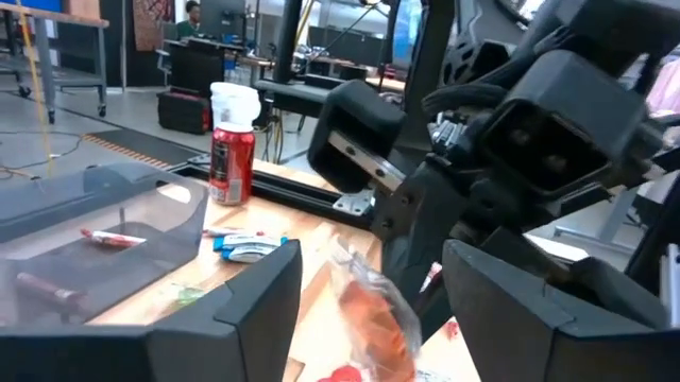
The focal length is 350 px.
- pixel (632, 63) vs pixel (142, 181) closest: pixel (632, 63)
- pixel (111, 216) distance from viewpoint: 43cm
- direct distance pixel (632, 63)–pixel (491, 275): 16cm
